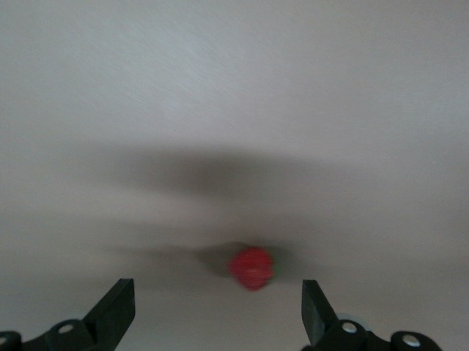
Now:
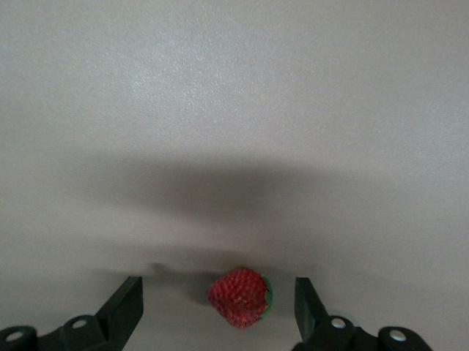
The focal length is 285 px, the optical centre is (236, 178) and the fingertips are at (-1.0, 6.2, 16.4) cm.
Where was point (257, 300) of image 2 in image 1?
[266, 271]
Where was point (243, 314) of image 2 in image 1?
[254, 282]
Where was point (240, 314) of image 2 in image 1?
[252, 282]
